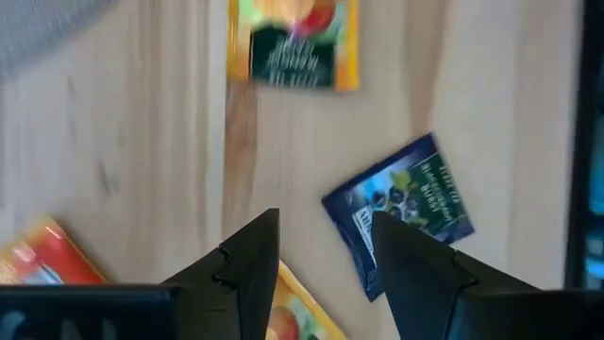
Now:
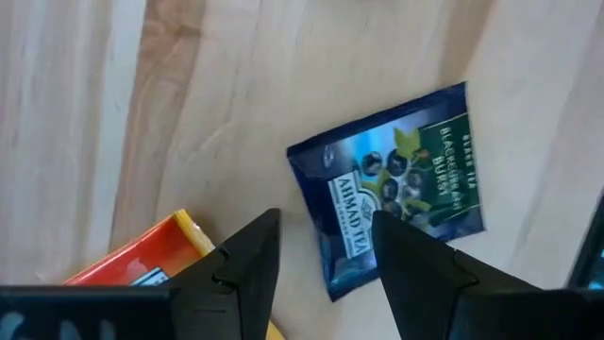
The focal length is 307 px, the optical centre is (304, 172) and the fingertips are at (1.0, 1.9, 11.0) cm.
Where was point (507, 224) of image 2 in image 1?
[493, 223]
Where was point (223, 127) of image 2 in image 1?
[278, 193]
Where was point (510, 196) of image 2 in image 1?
[490, 203]
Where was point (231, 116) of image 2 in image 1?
[282, 185]
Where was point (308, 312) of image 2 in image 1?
[356, 313]
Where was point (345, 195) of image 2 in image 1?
[365, 222]
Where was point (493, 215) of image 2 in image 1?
[479, 220]
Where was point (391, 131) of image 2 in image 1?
[388, 174]
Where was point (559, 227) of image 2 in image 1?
[539, 217]
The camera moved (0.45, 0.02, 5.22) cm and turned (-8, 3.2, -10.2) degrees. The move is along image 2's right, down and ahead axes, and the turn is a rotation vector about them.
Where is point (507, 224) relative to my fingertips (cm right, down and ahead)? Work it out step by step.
In image 1: (493, 223)
Lens distortion: small
With the camera's turn undone = (493, 223) rotated by (8, -3.2, 10.2) degrees = (459, 208)
Disparity in x = 459 − 507 = -48 px
Pixels from centre = 459 − 304 = 155 px
Depth = (focal length × move right − pixels from centre × move ahead) ÷ disparity = (307 × 0.45 − 155 × 5.22) ÷ (-48) = (138.15 − 809.1) ÷ (-48) = -670.95 ÷ (-48) = 14.0 cm
Right of the camera = (x − centre x) × depth ÷ focal length = (507 − 304) × 14.0 ÷ 307 = 9.3 cm
Down from the camera = (y − centre y) × depth ÷ focal length = (224 − 172) × 14.0 ÷ 307 = 2.4 cm
Offset = (right, down, depth) − fingertips = (9.3, 2.4, 14.0) − (1.0, 1.9, 11.0) = (8.3, 0.5, 3.0) cm
Between the fingers? no
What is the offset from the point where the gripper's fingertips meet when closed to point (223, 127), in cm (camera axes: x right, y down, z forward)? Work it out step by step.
In image 1: (278, 193)
Lens distortion: small
With the camera's turn undone = (278, 193) rotated by (8, -3.2, 10.2) degrees = (261, 144)
Disparity in x = 261 − 223 = 38 px
Pixels from centre = 261 − 304 = -43 px
Depth = (focal length × move right − pixels from centre × move ahead) ÷ disparity = (307 × 0.45 − (-43) × 5.22) ÷ 38 = (138.15 − (-224.46)) ÷ 38 = 362.61 ÷ 38 = 9.5 cm
Right of the camera = (x − centre x) × depth ÷ focal length = (223 − 304) × 9.5 ÷ 307 = -2.5 cm
Down from the camera = (y − centre y) × depth ÷ focal length = (127 − 172) × 9.5 ÷ 307 = -1.4 cm
Offset = (right, down, depth) − fingertips = (-2.5, -1.4, 9.5) − (1.0, 1.9, 11.0) = (-3.5, -3.3, -1.5) cm
Between the fingers? no
